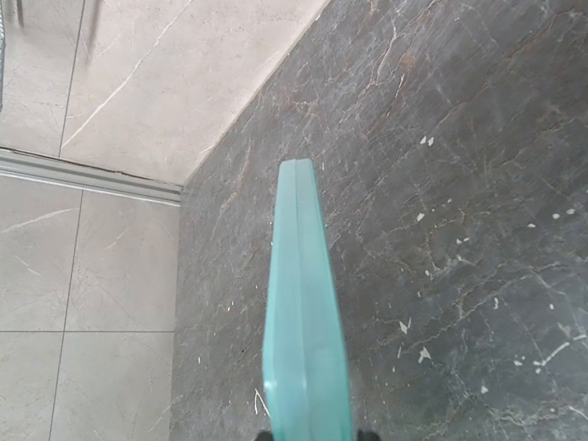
[request] Would point (156, 301) be more than 180 centimeters from the camera in this shot?
Options: No | Yes
[reply] No
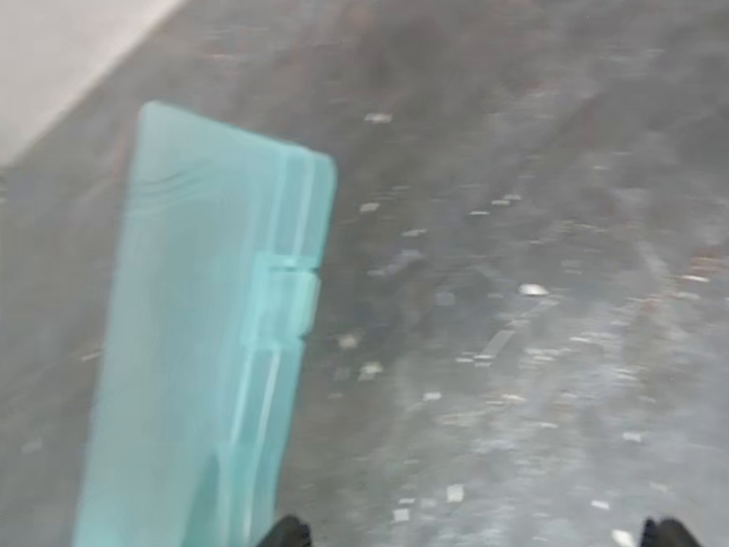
[request] Would point (0, 356) be more than 40 centimeters from the camera in this shot?
Options: No | Yes
[reply] Yes
